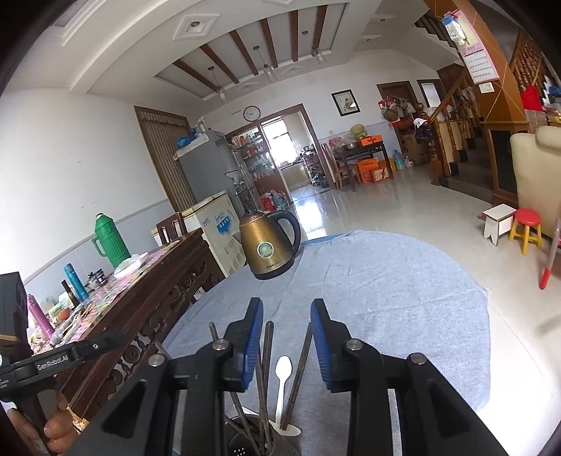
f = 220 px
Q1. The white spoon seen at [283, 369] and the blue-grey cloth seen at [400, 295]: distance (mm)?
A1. ~293mm

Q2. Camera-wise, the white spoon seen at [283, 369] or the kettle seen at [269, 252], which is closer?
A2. I'd say the white spoon.

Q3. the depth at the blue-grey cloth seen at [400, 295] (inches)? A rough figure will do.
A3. 16in or so.

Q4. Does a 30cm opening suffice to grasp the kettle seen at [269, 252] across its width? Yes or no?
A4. Yes

